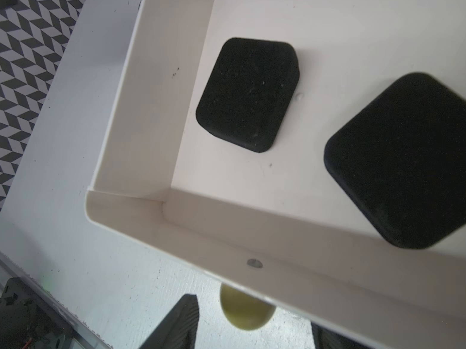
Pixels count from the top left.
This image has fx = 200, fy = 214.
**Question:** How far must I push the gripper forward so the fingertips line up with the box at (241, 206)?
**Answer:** 54 millimeters

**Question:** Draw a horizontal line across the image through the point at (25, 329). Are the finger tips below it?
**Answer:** no

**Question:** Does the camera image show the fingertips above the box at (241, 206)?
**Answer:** no

